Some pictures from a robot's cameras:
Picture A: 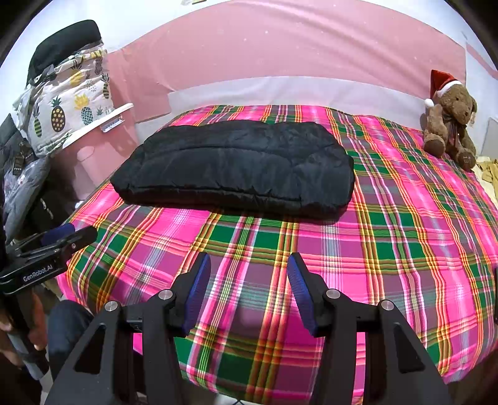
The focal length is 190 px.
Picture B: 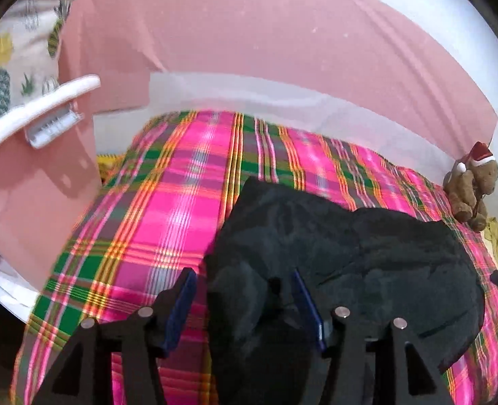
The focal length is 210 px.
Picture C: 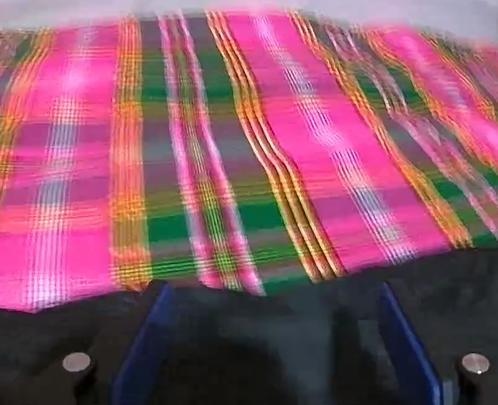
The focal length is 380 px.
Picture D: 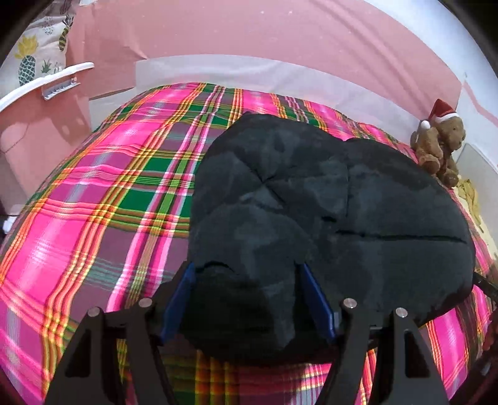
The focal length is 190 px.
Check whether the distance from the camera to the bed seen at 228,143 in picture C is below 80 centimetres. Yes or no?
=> yes
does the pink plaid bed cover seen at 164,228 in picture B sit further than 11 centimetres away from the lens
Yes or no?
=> yes
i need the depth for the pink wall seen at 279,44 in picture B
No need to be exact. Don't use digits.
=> fifty centimetres
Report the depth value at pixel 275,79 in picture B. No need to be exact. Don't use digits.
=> fifty-seven centimetres
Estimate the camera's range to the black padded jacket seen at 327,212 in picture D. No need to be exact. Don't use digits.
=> thirteen centimetres
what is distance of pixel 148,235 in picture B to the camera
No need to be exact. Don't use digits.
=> twenty-five centimetres
